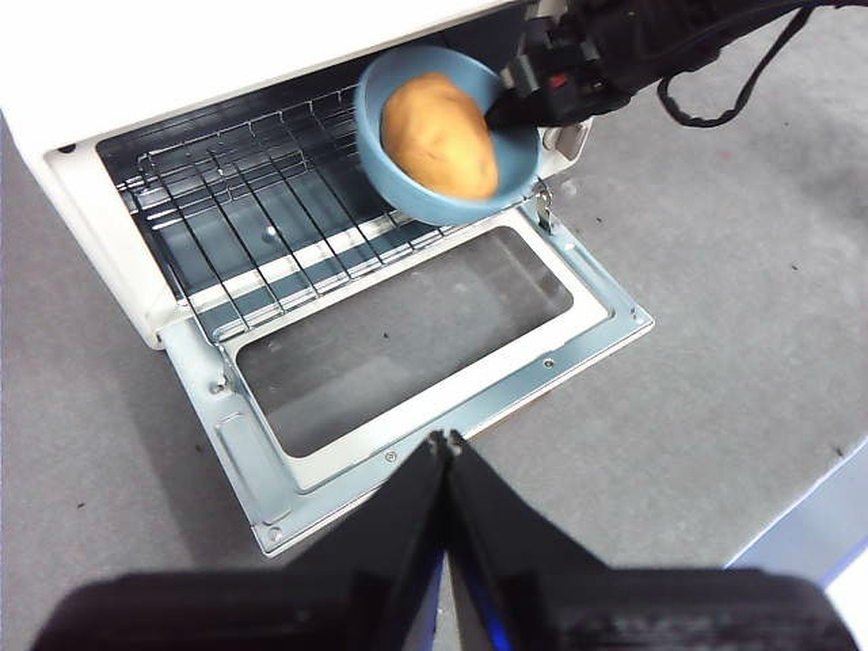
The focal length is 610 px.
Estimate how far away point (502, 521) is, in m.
0.090
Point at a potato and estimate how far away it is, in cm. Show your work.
Location: (440, 133)
Opposite edges: (395, 91), (495, 192)
Size in pixels = sqrt((495 - 395)^2 + (192 - 91)^2) = 142 px
Physical size ≈ 9.2 cm
Distance = focal length * physical size / size in pixels = 610 * 9.2 / 142 = 39.5 cm
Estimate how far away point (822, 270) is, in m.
0.526
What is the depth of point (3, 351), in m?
0.436
